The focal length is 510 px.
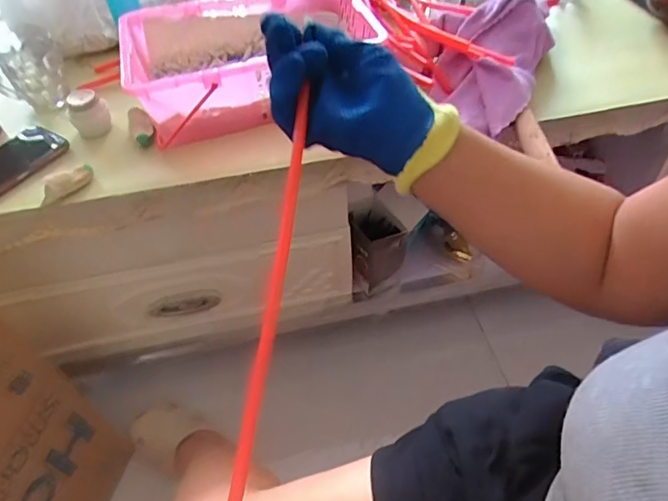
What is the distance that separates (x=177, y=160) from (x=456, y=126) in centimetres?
39.7

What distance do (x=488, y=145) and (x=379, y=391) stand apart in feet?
2.790

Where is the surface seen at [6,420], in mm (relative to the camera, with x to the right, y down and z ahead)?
(-391, 204, 610)

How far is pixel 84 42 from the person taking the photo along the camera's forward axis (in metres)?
0.816

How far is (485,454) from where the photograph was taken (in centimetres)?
42.2

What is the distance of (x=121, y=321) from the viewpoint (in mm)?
832

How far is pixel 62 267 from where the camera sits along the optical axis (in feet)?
2.384

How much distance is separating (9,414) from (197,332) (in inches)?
12.66

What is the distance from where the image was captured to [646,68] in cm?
77.7

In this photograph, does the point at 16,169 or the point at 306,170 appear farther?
the point at 16,169

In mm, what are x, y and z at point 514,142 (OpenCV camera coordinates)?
(241, -145, 684)

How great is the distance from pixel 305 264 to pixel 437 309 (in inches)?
11.71

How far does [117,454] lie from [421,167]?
74.5cm

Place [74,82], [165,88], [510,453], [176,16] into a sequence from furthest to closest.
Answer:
[74,82], [176,16], [165,88], [510,453]

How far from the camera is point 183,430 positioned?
0.901 m

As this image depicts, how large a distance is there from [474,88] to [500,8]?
140mm

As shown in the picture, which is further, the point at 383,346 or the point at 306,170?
the point at 383,346

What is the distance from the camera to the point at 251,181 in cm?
64.0

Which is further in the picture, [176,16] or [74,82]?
[74,82]

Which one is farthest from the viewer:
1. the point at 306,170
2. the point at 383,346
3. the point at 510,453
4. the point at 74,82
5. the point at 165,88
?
the point at 383,346

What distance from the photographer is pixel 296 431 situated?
3.809 ft

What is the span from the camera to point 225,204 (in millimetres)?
674

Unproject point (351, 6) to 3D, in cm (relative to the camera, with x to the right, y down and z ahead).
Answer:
(2.4, -32.6, 68.2)
